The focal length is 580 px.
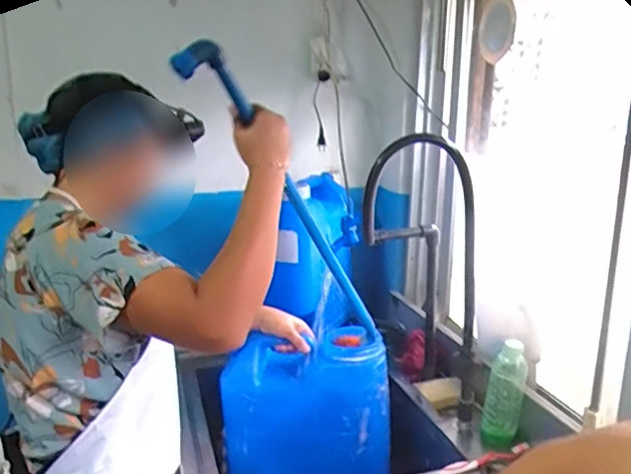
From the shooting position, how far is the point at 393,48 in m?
1.459

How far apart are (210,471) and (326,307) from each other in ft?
1.132

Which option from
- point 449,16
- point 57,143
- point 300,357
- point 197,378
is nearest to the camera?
point 57,143

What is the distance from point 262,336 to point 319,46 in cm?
73.1

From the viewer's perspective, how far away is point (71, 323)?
0.782 meters

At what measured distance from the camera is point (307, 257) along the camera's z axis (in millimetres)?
1271

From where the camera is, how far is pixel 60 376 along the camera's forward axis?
0.803 m

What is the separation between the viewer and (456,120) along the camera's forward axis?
1442mm

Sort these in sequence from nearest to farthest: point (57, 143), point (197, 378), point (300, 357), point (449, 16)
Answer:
point (57, 143) → point (300, 357) → point (197, 378) → point (449, 16)

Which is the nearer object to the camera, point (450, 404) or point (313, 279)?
point (450, 404)

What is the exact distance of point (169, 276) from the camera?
751 millimetres

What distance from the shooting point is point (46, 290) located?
30.23 inches

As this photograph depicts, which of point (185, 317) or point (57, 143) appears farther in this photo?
point (57, 143)

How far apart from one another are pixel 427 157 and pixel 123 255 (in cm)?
90.4

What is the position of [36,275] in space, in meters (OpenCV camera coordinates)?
(-0.368, 0.050, 0.766)

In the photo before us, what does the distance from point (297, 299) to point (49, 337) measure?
0.614 m

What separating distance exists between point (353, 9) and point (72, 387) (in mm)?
1102

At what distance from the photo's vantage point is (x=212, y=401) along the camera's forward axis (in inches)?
50.57

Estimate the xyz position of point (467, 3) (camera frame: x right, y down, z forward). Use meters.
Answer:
(0.362, -0.556, 1.387)

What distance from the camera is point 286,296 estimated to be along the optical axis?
1.303 metres

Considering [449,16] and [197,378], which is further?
[449,16]

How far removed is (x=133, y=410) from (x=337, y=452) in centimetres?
40.8

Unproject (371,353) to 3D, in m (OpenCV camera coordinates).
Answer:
(0.104, 0.214, 1.077)
